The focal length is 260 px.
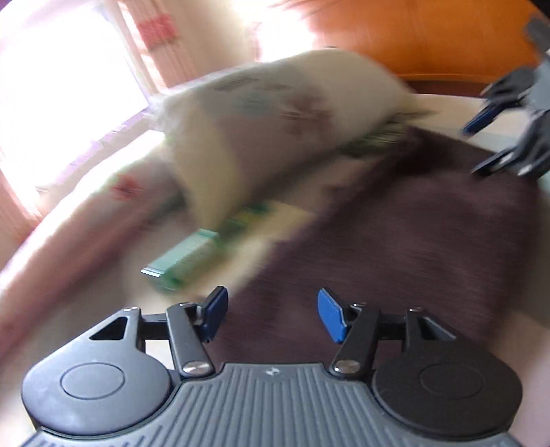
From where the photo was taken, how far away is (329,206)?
36.2cm

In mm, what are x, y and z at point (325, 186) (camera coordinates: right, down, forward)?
(96, -80, 454)

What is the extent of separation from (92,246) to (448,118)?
0.981 metres

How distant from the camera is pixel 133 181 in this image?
0.545 meters

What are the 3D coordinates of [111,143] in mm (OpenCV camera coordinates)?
(-1395, -754, 1811)

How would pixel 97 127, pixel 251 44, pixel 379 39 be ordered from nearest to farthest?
pixel 379 39, pixel 251 44, pixel 97 127

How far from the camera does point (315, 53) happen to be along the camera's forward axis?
0.536m

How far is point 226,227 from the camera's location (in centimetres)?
44.0

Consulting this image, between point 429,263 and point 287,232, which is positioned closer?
point 429,263

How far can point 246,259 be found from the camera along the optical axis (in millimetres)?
382

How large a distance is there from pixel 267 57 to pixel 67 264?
1521mm

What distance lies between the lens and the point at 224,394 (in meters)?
0.051

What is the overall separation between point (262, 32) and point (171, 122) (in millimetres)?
1274

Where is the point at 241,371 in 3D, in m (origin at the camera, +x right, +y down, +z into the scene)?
(-0.008, 0.037, 0.060)

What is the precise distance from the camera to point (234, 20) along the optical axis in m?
1.397

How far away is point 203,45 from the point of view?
1900 mm

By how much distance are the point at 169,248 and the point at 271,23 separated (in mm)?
1415

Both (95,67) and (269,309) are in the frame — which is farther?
(95,67)

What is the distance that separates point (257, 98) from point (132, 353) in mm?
502

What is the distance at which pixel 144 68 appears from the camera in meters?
1.735

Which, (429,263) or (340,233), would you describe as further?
(340,233)

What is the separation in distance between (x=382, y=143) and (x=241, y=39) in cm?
161.5

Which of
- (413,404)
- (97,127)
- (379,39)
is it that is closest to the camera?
(413,404)
